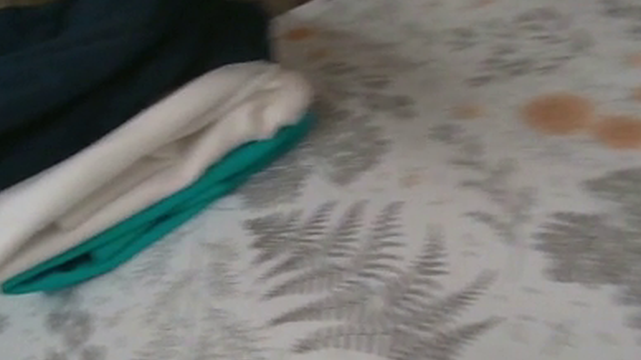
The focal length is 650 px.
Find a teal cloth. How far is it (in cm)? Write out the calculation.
Position in the image: (126, 240)
Edges: (27, 293), (308, 131)
Apparent size = sqrt((308 - 27)**2 + (293 - 131)**2) = 324 px
Actual size ~ 19.3 cm
Distance = focal length * actual size / apparent size = 650 * 19.3 / 324 = 38.7 cm
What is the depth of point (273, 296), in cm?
32.8
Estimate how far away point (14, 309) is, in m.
0.368
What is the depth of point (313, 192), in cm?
37.8
